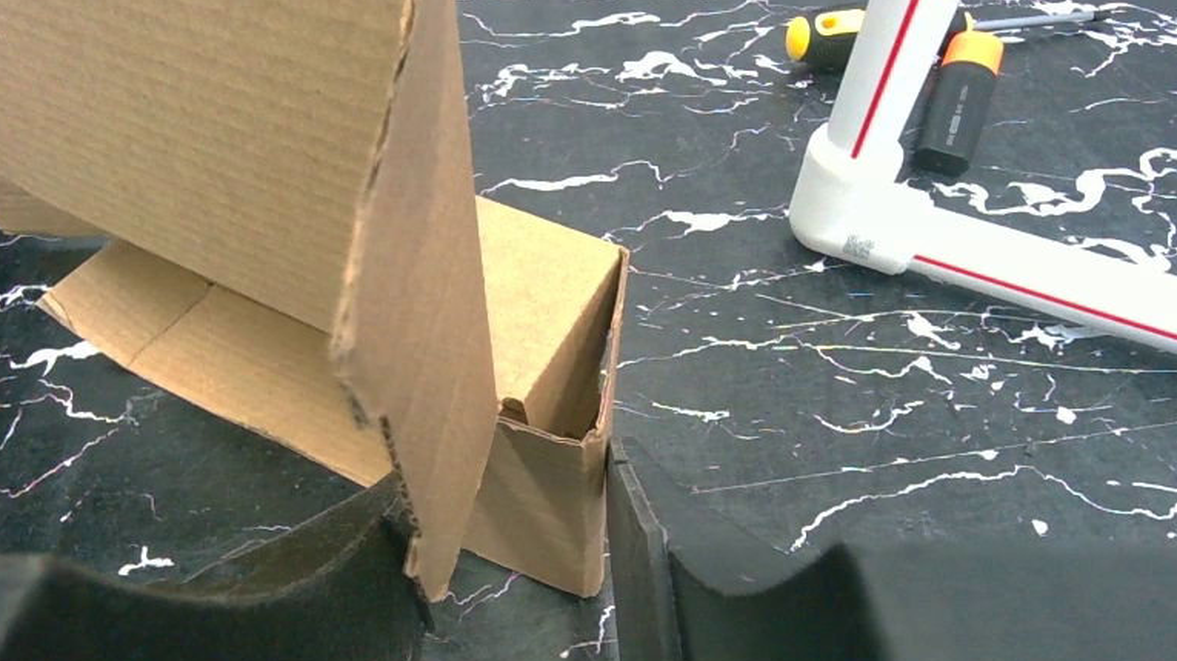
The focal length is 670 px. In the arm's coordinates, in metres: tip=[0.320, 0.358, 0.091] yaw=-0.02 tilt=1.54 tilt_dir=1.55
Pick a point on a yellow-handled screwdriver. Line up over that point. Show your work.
Yellow-handled screwdriver: at (834, 33)
Where the gripper would land: (527, 448)
Gap right in the image ≈ 0.150 m
Gap up in the image ≈ 0.264 m
Image right, in the arm's axes = (cos(yaw), sin(yaw)) = (cos(-0.02), sin(-0.02)) = (1.000, -0.020)
Image up, in the arm's axes = (-sin(yaw), cos(yaw)) = (0.020, 1.000)
Move = gap right × image right + gap up × image up = 0.150 × (1.000, -0.020) + 0.264 × (0.020, 1.000) = (0.155, 0.261) m
Target = tip + move = (0.320, 0.358) + (0.155, 0.261) = (0.475, 0.619) m
Length of the move = √(0.155² + 0.261²) = 0.304 m
Lined up before moving (within 0.02 m)? 0.304 ≥ 0.02, so no
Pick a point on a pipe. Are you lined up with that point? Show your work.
Pipe: at (894, 225)
Where the gripper would land: (527, 448)
Gap right in the image ≈ 0.136 m
Gap up in the image ≈ 0.120 m
Image right, in the arm's axes = (cos(yaw), sin(yaw)) = (cos(-0.02), sin(-0.02)) = (1.000, -0.020)
Image up, in the arm's axes = (-sin(yaw), cos(yaw)) = (0.020, 1.000)
Move = gap right × image right + gap up × image up = 0.136 × (1.000, -0.020) + 0.120 × (0.020, 1.000) = (0.138, 0.117) m
Target = tip + move = (0.320, 0.358) + (0.138, 0.117) = (0.458, 0.475) m
Length of the move = √(0.138² + 0.117²) = 0.181 m
Lined up (within 0.02 m)? 0.181 ≥ 0.02, so no
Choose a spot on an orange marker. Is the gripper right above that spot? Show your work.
Orange marker: at (963, 86)
Where the gripper would land: (527, 448)
Gap right in the image ≈ 0.208 m
Gap up in the image ≈ 0.230 m
Image right, in the arm's axes = (cos(yaw), sin(yaw)) = (cos(-0.02), sin(-0.02)) = (1.000, -0.020)
Image up, in the arm's axes = (-sin(yaw), cos(yaw)) = (0.020, 1.000)
Move = gap right × image right + gap up × image up = 0.208 × (1.000, -0.020) + 0.230 × (0.020, 1.000) = (0.213, 0.226) m
Target = tip + move = (0.320, 0.358) + (0.213, 0.226) = (0.533, 0.584) m
Length of the move = √(0.213² + 0.226²) = 0.311 m
Lined up (within 0.02 m)? 0.311 ≥ 0.02, so no
